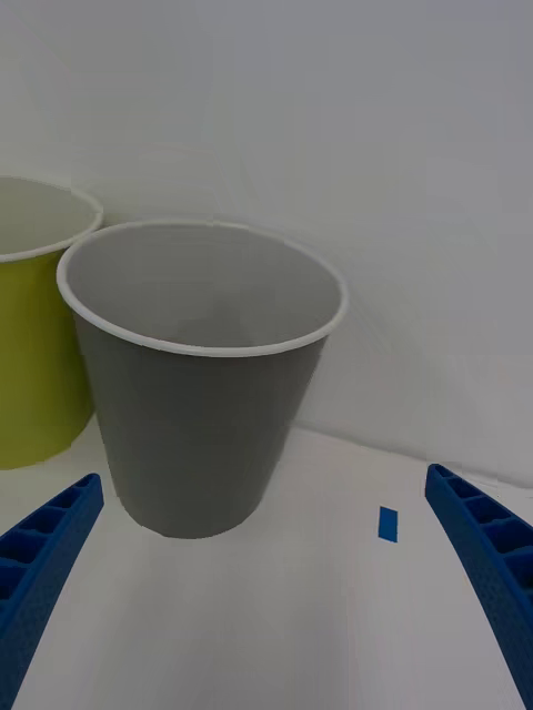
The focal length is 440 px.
Input: Would the gray bin make it through a 9.1 centimetres-wide passage?
Output: No
Input: What is the real-world size of the gray bin at its longest? A rough figure will do. Reply in plain English.
Output: It's 26 centimetres long.
Input: From the camera, how far is the gray bin? A rough figure will do. Reply in plain English.
Output: 25 centimetres.
